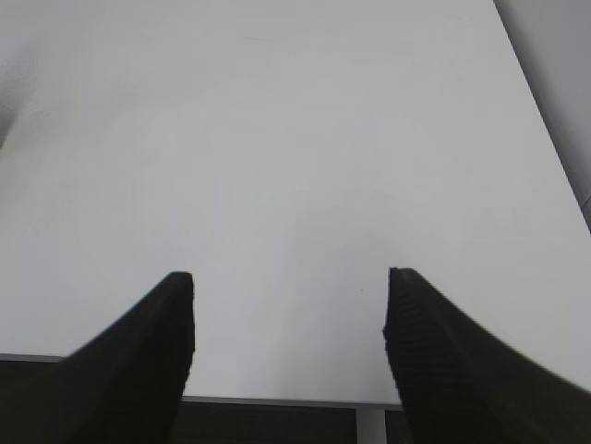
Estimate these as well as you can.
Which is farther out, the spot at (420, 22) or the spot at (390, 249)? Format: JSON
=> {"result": "spot at (420, 22)"}
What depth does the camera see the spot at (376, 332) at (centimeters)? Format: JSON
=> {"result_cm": 36.4}
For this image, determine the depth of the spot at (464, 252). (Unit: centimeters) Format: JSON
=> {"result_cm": 40.7}
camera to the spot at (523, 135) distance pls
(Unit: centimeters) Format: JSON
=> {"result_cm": 48.9}
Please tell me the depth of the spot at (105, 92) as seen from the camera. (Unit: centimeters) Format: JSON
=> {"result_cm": 51.8}
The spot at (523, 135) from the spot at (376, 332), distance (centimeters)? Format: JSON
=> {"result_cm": 28.1}
